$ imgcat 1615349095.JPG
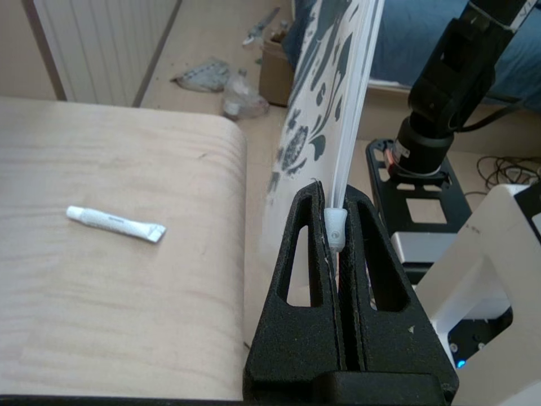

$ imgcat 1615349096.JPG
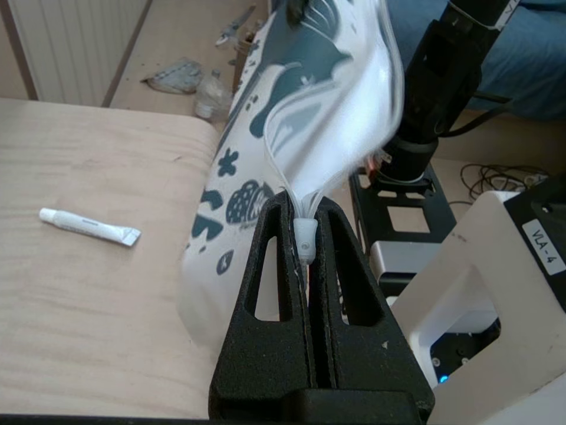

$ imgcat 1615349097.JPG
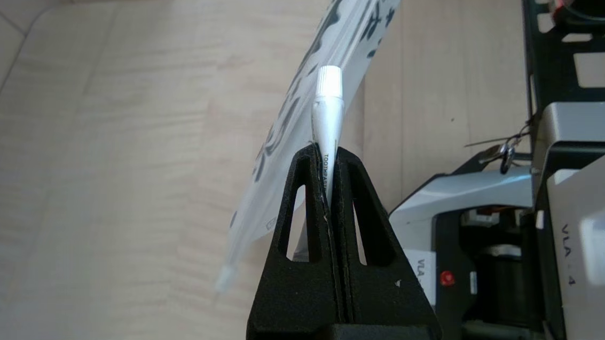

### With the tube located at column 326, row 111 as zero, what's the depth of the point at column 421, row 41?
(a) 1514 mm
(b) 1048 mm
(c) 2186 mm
b

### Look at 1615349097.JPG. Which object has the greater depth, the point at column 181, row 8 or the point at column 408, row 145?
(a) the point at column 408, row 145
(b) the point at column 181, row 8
a

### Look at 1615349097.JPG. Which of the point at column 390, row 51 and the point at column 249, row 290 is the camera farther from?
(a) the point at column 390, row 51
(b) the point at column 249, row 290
a

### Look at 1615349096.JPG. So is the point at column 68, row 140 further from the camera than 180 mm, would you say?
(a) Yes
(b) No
a

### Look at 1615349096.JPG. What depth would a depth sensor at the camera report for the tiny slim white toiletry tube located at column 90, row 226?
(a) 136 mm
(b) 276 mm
b

